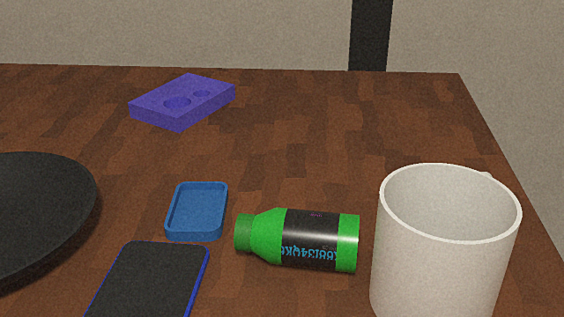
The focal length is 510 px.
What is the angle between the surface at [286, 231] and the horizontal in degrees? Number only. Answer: 39
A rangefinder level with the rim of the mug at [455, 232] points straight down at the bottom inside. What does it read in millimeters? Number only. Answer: 89
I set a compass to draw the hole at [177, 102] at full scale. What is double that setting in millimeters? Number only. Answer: 34
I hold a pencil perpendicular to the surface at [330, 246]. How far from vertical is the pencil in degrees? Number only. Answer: 59
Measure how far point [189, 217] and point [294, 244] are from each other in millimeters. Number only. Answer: 120
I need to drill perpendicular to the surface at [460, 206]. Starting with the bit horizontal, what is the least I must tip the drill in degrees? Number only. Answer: 0
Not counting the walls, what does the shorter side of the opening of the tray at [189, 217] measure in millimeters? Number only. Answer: 43
